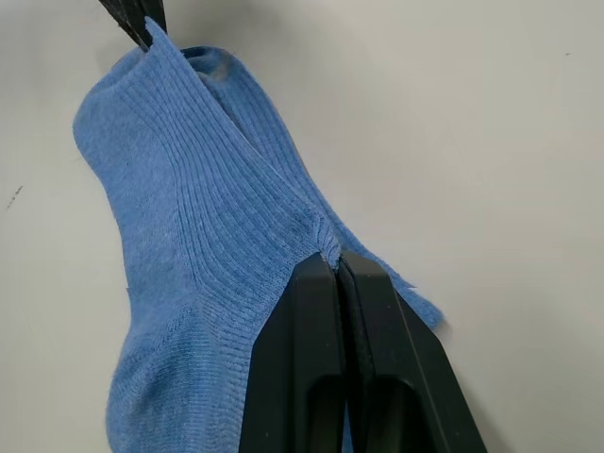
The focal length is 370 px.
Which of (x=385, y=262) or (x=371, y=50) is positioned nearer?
(x=385, y=262)

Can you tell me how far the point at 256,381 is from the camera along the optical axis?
0.199 feet

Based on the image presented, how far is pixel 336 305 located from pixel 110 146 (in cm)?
14.8

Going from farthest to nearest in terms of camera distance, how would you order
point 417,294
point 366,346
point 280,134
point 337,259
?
1. point 280,134
2. point 417,294
3. point 337,259
4. point 366,346

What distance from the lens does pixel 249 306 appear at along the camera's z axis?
0.372 feet

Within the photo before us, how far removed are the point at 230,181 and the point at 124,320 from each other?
71mm

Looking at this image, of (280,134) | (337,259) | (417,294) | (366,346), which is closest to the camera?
(366,346)

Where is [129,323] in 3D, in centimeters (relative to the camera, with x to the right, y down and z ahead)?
(-6.7, 3.8, 14.2)

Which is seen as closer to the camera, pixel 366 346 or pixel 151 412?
pixel 366 346

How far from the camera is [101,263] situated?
0.160m

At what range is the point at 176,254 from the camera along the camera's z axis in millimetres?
132

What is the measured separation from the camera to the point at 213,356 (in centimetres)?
11.4

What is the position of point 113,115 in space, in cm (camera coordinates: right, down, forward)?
(-8.7, -5.1, 17.0)

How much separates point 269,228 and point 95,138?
11.4cm

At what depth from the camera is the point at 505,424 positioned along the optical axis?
0.343ft

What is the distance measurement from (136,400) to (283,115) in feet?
0.425

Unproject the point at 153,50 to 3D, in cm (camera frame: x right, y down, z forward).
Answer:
(-6.5, -7.6, 15.9)

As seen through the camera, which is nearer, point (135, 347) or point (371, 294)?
point (371, 294)

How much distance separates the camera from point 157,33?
0.160 meters

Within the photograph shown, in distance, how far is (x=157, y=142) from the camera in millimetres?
158

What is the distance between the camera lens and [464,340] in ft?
0.375

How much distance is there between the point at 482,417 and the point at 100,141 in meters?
0.189

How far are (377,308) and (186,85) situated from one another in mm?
125
